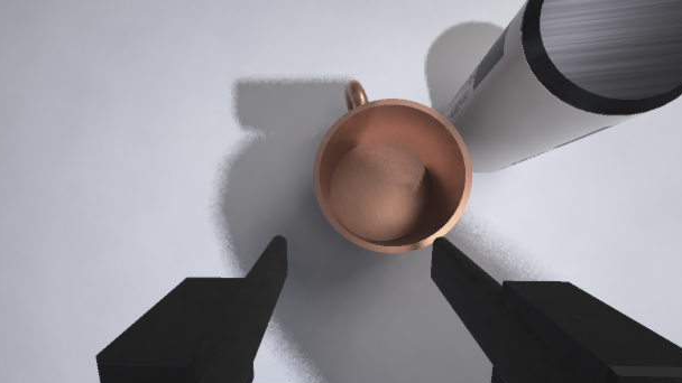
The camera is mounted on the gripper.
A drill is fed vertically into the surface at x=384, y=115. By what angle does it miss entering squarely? 90 degrees
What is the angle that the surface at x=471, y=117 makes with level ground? 90 degrees
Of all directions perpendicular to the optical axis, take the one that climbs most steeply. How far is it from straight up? 82 degrees
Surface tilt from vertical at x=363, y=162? 90 degrees
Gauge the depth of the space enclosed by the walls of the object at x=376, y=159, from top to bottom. 67 millimetres
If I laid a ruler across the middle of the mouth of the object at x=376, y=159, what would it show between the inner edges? 80 millimetres
